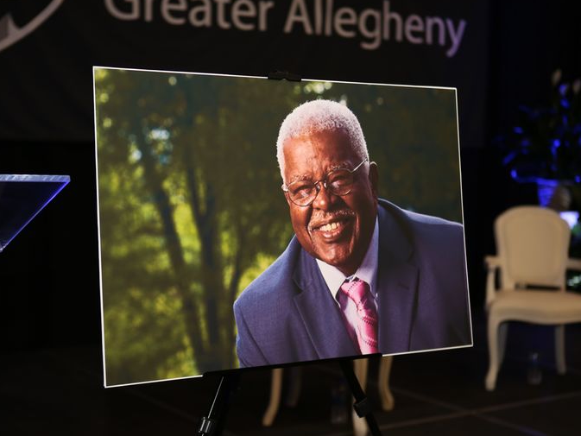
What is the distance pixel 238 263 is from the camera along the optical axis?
264 centimetres

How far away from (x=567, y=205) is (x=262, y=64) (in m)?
2.53

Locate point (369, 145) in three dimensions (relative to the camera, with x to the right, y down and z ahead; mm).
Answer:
(267, -243, 2850)

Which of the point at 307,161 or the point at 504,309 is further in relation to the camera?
the point at 504,309

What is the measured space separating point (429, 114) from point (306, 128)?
1.83ft

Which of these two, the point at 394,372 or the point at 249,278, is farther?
the point at 394,372

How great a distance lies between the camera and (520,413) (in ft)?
13.5

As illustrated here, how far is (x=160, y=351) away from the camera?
249cm

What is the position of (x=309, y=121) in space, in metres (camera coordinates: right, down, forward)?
(0.06, -0.31, 2.73)

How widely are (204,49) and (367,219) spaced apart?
288 centimetres

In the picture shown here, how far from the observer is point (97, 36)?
504 cm

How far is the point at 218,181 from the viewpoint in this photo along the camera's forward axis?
8.59ft

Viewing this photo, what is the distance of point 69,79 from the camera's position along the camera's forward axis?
5012mm

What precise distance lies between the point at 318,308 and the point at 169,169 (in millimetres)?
642

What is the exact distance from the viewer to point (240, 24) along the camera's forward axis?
5438 mm

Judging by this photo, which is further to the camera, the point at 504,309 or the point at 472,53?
the point at 472,53

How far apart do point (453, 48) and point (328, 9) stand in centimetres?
110

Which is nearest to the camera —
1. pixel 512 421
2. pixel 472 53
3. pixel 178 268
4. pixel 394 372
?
pixel 178 268

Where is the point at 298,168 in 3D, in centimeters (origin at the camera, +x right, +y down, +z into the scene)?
(2, -15, 268)

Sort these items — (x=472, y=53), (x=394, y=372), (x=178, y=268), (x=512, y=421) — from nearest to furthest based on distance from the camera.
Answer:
(x=178, y=268)
(x=512, y=421)
(x=394, y=372)
(x=472, y=53)

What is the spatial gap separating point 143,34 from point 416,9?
2052mm

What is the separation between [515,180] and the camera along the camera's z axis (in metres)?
6.75

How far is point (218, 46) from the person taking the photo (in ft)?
17.7
